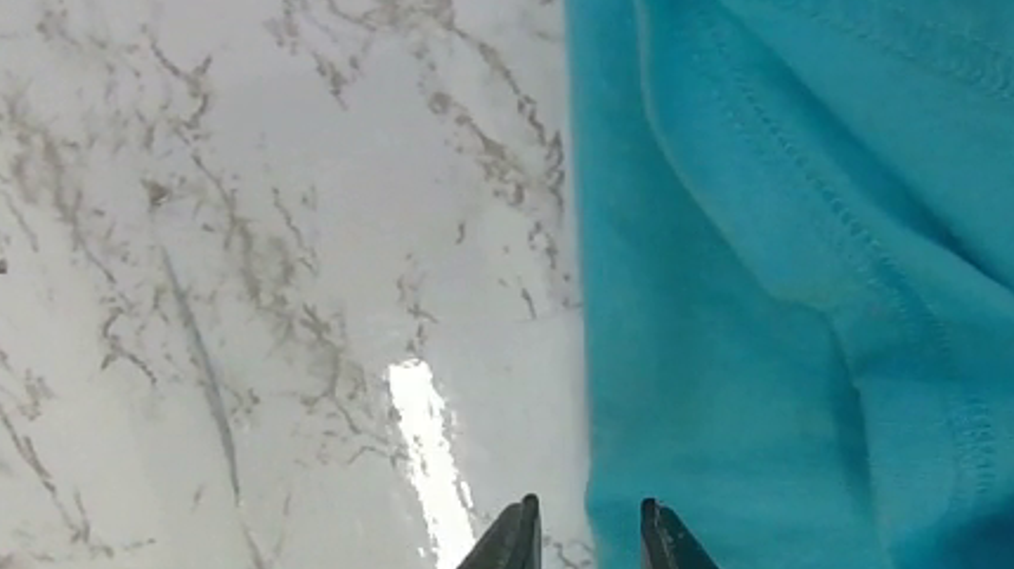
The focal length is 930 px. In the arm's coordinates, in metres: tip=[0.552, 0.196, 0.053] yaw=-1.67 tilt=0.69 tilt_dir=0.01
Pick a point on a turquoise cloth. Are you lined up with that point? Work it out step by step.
Turquoise cloth: at (967, 123)
Spot straight below the gripper: (602, 476)
Gap right in the picture ≈ 0.062 m
Gap up in the picture ≈ 0.064 m
Picture right, in the arm's axes = (cos(yaw), sin(yaw)) = (cos(-1.67), sin(-1.67)) = (-0.099, -0.995)
Picture up, in the arm's axes = (-sin(yaw), cos(yaw)) = (0.995, -0.099)
Move = gap right × picture right + gap up × picture up = 0.062 × (-0.099, -0.995) + 0.064 × (0.995, -0.099) = (0.058, -0.068) m
Target = tip + move = (0.552, 0.196) + (0.058, -0.068) = (0.610, 0.128) m
Length of the move = √(0.058² + (-0.068)²) = 0.089 m
Lined up (within 0.02 m)? 0.089 ≥ 0.02, so no
